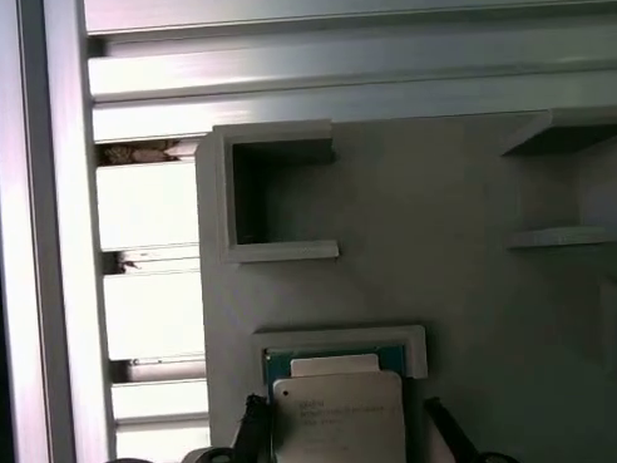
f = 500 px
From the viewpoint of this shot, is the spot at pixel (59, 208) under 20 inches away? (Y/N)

Y.

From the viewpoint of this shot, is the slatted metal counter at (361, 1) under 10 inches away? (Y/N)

Y.

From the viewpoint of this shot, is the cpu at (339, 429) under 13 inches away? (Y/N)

Y.

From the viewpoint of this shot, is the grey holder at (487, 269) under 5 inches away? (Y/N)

N.

